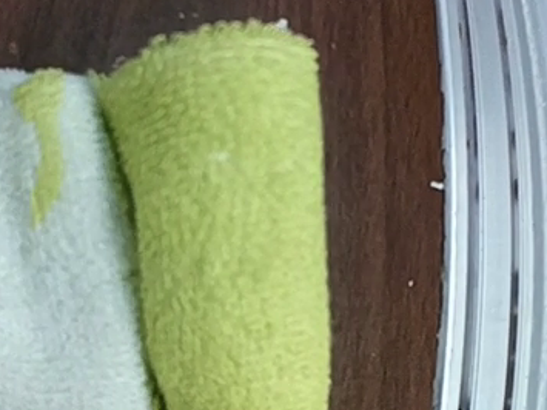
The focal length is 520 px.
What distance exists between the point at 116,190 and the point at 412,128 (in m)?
0.103

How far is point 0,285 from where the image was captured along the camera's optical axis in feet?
0.229

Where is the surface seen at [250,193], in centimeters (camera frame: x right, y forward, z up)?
(-0.3, 6.4, 0.1)

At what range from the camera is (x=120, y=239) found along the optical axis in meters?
0.073

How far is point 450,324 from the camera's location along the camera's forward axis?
5.98 inches

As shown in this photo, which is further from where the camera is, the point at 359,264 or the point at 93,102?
the point at 359,264

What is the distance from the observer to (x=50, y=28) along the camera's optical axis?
0.300 ft

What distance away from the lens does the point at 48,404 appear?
6.8 cm

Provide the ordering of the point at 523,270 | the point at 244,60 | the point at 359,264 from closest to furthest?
the point at 244,60, the point at 359,264, the point at 523,270

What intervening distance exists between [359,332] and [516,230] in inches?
3.53

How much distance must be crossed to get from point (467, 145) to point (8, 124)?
5.66 inches

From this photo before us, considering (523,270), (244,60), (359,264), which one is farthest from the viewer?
(523,270)

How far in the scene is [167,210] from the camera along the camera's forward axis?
6.5 cm

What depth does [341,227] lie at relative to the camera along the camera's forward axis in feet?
0.424

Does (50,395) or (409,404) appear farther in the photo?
(409,404)

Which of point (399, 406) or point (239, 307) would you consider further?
point (399, 406)

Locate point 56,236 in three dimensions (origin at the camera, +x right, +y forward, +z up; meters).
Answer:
(-0.032, 0.072, -0.005)

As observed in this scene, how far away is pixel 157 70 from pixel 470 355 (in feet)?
0.458

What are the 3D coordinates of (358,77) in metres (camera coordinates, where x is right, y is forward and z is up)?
(0.024, 0.140, 0.035)

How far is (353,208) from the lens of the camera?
0.133 meters

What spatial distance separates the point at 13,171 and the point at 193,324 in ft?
0.120

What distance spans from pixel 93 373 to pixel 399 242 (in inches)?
3.77

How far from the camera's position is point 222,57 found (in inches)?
2.44
